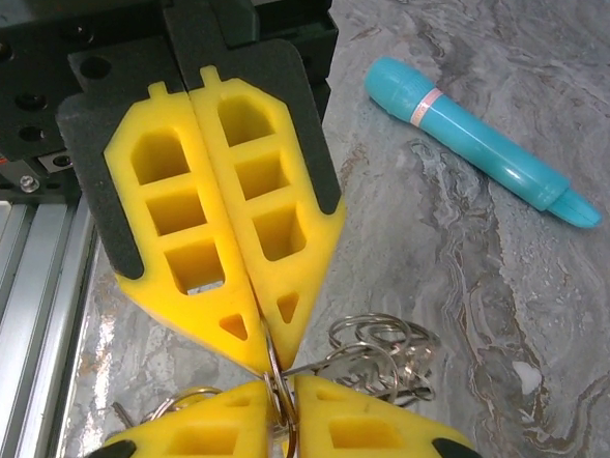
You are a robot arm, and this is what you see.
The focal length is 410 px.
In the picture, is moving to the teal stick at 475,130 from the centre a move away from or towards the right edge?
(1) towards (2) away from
1

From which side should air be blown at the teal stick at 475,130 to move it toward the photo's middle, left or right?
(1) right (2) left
1

